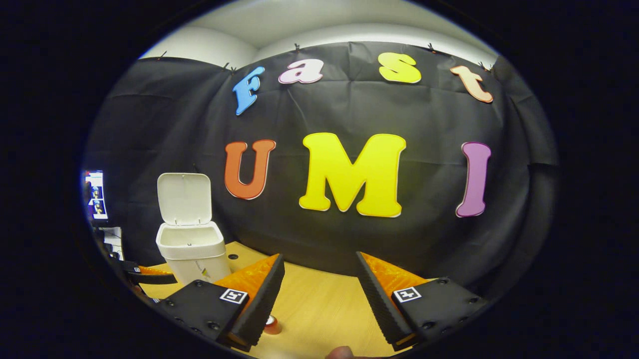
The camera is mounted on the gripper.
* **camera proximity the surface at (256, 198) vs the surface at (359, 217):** The surface at (359, 217)
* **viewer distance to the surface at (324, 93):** 22.0 in
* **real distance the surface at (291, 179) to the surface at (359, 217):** 11.5 in
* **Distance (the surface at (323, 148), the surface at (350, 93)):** 11.1 in
